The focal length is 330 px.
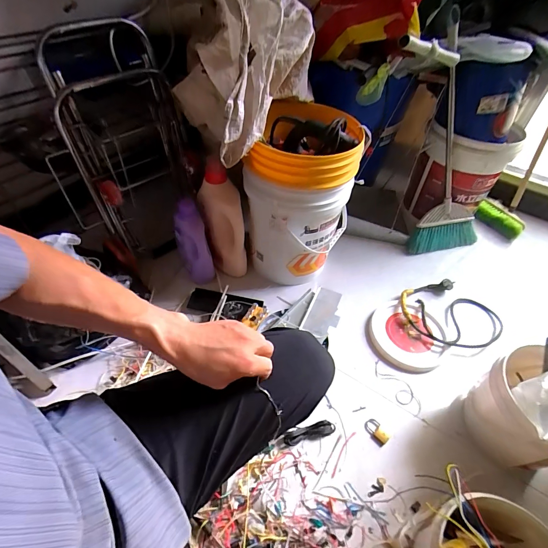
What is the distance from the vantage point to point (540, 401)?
2.009 feet

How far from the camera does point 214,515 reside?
657 millimetres

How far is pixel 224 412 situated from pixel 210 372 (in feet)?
0.255

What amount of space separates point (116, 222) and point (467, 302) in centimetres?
111.0

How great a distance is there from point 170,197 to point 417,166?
2.925 feet

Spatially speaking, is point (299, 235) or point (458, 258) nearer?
point (299, 235)

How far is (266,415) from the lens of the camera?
1.479 ft

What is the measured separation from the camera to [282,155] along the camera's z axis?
28.89 inches

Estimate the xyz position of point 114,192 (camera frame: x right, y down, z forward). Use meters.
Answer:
(-0.415, -0.213, 0.861)

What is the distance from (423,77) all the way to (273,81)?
53.8 centimetres

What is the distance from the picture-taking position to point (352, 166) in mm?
802

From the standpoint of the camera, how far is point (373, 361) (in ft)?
2.991

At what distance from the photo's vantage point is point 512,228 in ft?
4.319

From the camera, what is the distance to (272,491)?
69.5 centimetres

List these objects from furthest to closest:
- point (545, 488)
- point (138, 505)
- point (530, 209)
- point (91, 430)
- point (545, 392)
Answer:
1. point (530, 209)
2. point (545, 488)
3. point (545, 392)
4. point (91, 430)
5. point (138, 505)

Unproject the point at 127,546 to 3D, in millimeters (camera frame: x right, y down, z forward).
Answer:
(-131, 244, 295)

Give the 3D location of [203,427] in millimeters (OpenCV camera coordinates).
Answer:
(-90, 194, 419)

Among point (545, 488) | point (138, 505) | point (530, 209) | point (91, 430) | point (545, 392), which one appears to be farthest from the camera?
point (530, 209)

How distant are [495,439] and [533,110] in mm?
1214

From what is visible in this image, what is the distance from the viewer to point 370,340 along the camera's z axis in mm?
954

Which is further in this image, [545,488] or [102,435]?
[545,488]

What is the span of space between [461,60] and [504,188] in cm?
69.9

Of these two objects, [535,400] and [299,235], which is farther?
[299,235]
